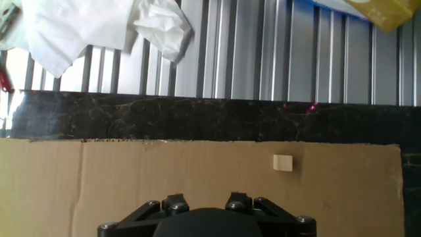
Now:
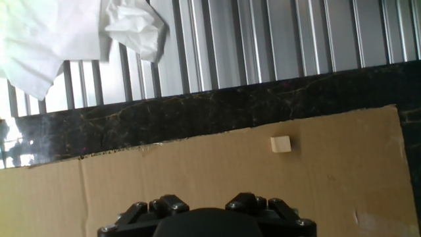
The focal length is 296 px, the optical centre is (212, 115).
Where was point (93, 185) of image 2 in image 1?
[89, 170]
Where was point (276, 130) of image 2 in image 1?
[280, 148]
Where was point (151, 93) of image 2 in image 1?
[165, 91]
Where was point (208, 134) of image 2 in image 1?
[213, 141]
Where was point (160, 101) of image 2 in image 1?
[172, 100]
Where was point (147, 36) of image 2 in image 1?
[172, 37]
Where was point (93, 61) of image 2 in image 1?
[115, 50]
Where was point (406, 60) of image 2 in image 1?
[415, 105]
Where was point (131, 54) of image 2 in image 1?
[153, 51]
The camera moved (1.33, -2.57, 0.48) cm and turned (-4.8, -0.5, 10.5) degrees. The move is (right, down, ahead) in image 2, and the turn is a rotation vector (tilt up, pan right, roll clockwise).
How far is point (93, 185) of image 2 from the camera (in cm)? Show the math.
Same point in image 1: (89, 170)
Lens distortion: small
Without the rotation = (89, 170) rotated by (4.8, 0.5, -10.5) degrees = (103, 165)
Parallax in y = 165 − 185 = -20 px
Pixels from centre = 165 − 115 = 50 px
Depth = (focal length × move down − pixels from centre × move ahead) ÷ parallax = (296 × (-2.57) − 50 × 0.48) ÷ (-20) = (-760.72 − 24) ÷ (-20) = -784.72 ÷ (-20) = 39.2 cm
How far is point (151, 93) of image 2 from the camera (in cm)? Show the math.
Same point in image 1: (165, 91)
Lens distortion: small
Without the rotation = (165, 91) rotated by (4.8, 0.5, -10.5) degrees = (161, 75)
Parallax in y = 75 − 93 = -18 px
Pixels from centre = 75 − 115 = -40 px
Depth = (focal length × move down − pixels from centre × move ahead) ÷ parallax = (296 × (-2.57) − (-40) × 0.48) ÷ (-18) = (-760.72 − (-19.2)) ÷ (-18) = -741.52 ÷ (-18) = 41.2 cm
